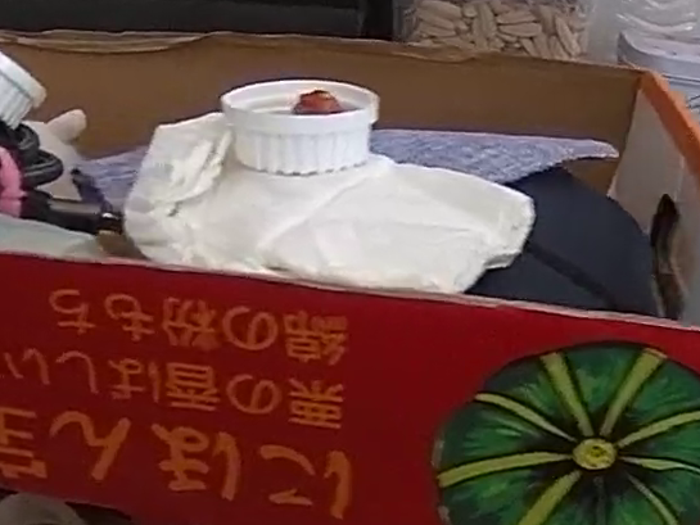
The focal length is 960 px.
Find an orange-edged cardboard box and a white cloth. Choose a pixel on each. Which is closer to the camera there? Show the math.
Orange-edged cardboard box: at (448, 439), depth ≈ 18.1 cm
White cloth: at (384, 225), depth ≈ 21.8 cm
Compare the depths: 18.1 < 21.8
Closer: orange-edged cardboard box
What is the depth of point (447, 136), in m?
0.28
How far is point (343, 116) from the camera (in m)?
0.23
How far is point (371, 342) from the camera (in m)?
0.17
